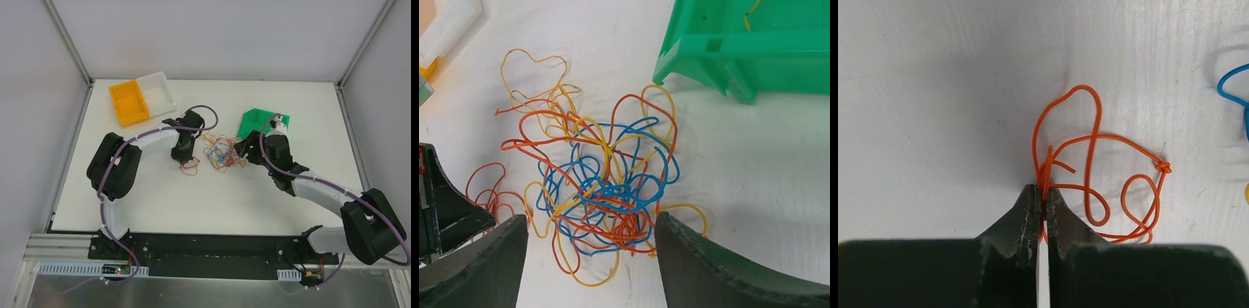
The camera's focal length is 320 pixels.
Prompt: The gripper must shift which way to line up with the green bin at (x=798, y=44), left or right?
Response: right

Prompt: How far is it, along the gripper's heading, from the fingertips to the green bin at (x=798, y=44)? (Unit: cm)
Response: around 4.1 cm

